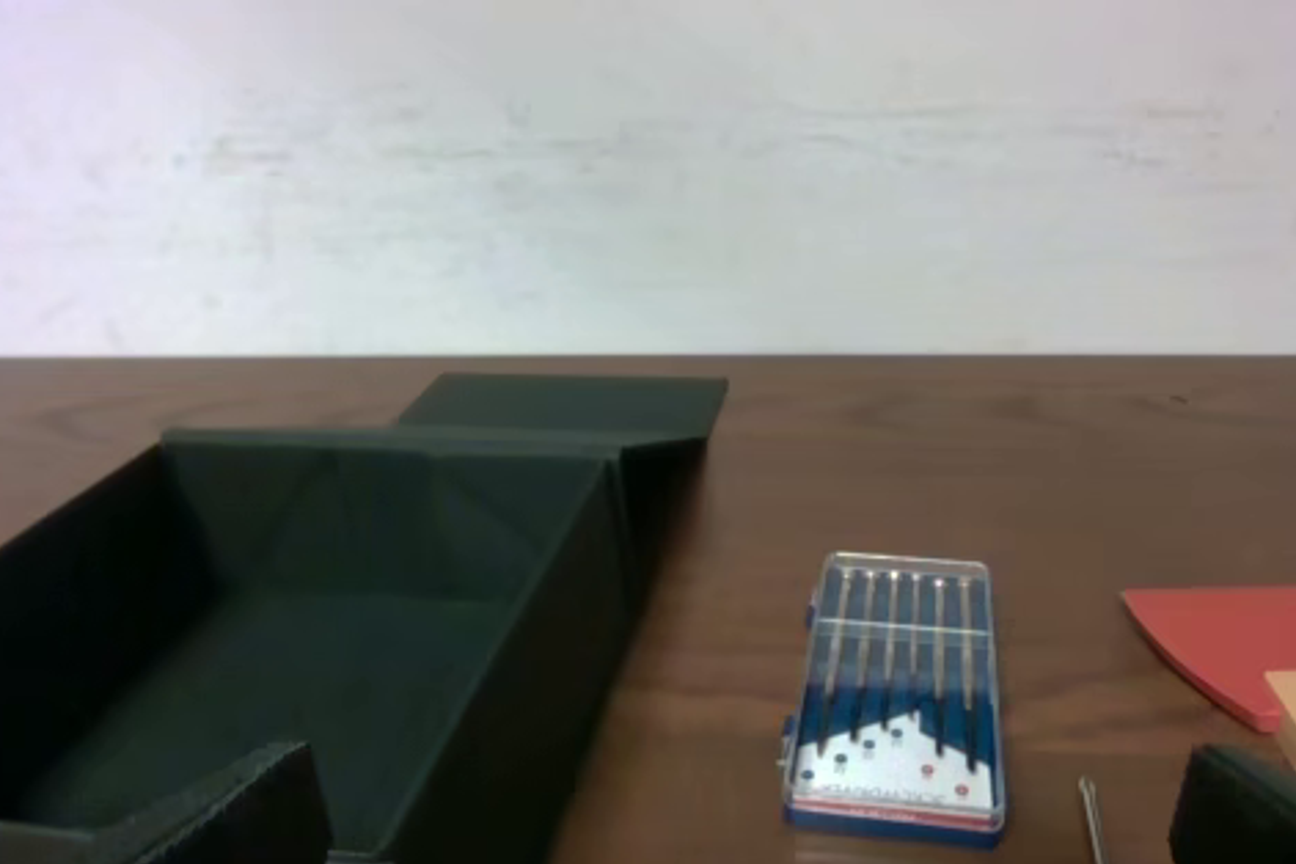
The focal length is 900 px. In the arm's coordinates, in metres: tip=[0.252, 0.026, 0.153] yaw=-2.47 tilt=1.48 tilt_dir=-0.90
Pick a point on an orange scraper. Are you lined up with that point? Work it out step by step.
Orange scraper: pixel (1291, 650)
Going straight down, the gripper lands: below the image
Gap right in the image ≈ 0.192 m
Gap up in the image ≈ 0.192 m
Image right, in the arm's axes = (cos(yaw), sin(yaw)) = (cos(-2.47), sin(-2.47)) = (-0.783, -0.622)
Image up, in the arm's axes = (-sin(yaw), cos(yaw)) = (0.622, -0.783)
Move = gap right × image right + gap up × image up = 0.192 × (-0.783, -0.622) + 0.192 × (0.622, -0.783) = (-0.031, -0.270) m
Target = tip + move = (0.252, 0.026) + (-0.031, -0.270) = (0.221, -0.244) m
Distance to move = √((-0.031)² + (-0.270)²) = 0.272 m
Lined up (within 0.02 m)? 0.272 ≥ 0.02, so no
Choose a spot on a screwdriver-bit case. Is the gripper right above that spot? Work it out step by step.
Screwdriver-bit case: pixel (895, 727)
Going straight down, the gripper lands: below the image
Gap right in the image ≈ 0.042 m
Gap up in the image ≈ 0.166 m
Image right, in the arm's axes = (cos(yaw), sin(yaw)) = (cos(-2.47), sin(-2.47)) = (-0.783, -0.622)
Image up, in the arm's axes = (-sin(yaw), cos(yaw)) = (0.622, -0.783)
Move = gap right × image right + gap up × image up = 0.042 × (-0.783, -0.622) + 0.166 × (0.622, -0.783) = (0.070, -0.156) m
Target = tip + move = (0.252, 0.026) + (0.070, -0.156) = (0.322, -0.130) m
Distance to move = √(0.070² + (-0.156)²) = 0.171 m
Lined up (within 0.02 m)? 0.171 ≥ 0.02, so no
